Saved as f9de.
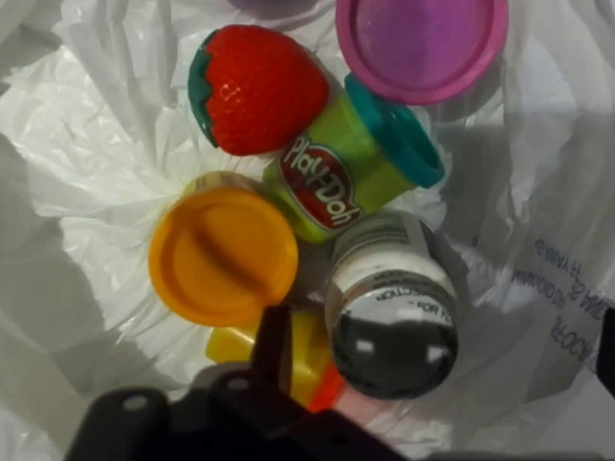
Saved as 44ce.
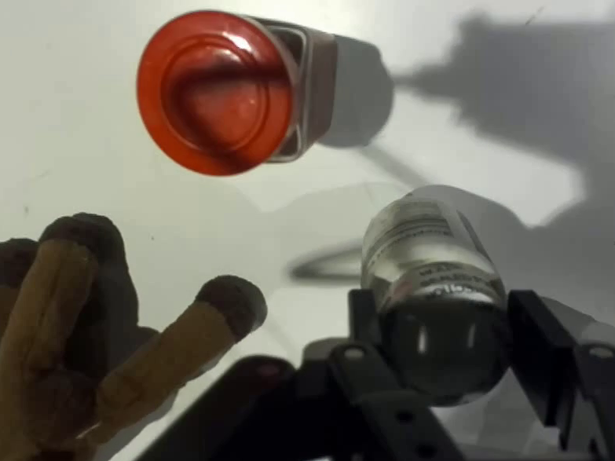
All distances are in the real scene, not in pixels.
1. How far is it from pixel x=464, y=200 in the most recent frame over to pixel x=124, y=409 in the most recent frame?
Roughly 178 mm.
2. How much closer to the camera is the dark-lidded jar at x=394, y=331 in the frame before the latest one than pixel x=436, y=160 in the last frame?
91 mm.
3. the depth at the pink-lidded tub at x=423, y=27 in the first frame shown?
Roughly 176 mm.
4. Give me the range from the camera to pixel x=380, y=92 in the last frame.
Roughly 257 mm.
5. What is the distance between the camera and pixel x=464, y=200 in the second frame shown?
Roughly 265 mm.
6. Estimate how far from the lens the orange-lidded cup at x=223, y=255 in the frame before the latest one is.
Roughly 203 mm.
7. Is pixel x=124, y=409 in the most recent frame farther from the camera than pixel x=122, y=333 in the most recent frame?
No.
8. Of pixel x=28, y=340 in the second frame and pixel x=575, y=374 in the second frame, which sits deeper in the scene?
Pixel x=28, y=340 in the second frame.
